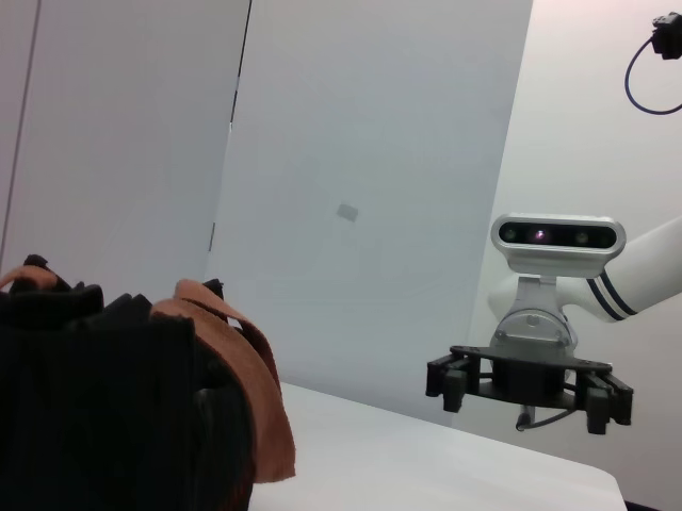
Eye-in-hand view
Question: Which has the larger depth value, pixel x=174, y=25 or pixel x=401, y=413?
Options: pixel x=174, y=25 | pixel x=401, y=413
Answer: pixel x=401, y=413

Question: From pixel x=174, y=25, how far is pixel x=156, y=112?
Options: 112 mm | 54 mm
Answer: 112 mm

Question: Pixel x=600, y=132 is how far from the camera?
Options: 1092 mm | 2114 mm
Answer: 2114 mm

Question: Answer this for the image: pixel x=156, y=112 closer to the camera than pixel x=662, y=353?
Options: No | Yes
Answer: Yes

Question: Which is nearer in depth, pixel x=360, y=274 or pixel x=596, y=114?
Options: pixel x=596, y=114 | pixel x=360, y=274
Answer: pixel x=360, y=274

